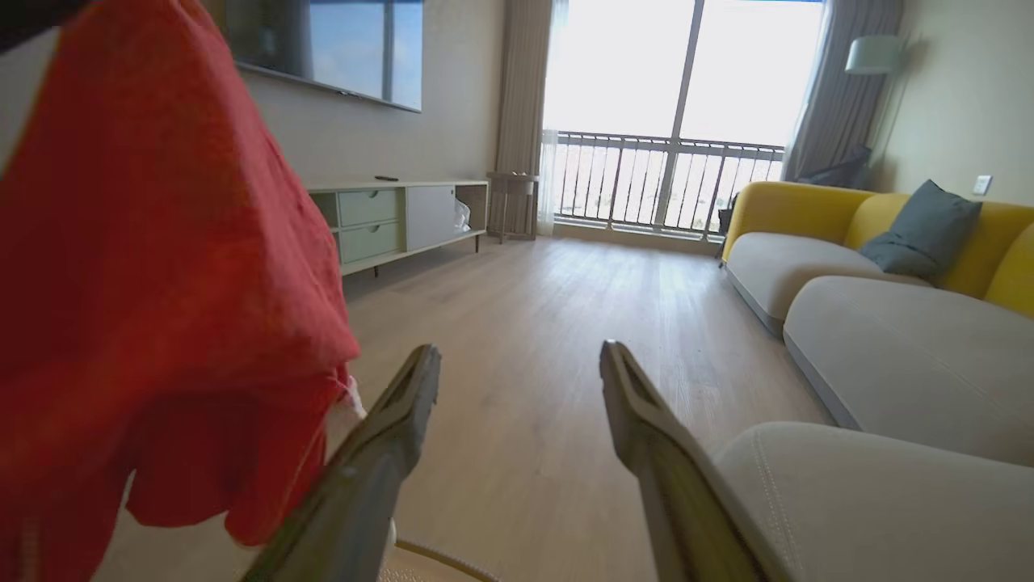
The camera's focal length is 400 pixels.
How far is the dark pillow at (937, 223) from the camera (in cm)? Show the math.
True span ≈ 33.0 cm
Endpoints: (892, 271), (962, 198)
Apparent span = √((962 − 892)² + (271 − 198)²) = 101 px
Distance from the camera = focal length × true span ÷ apparent span = 400 × 33.0 ÷ 101 = 130.7 cm
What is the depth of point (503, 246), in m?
3.086
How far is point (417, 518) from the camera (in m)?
0.728
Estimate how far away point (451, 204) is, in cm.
228.7
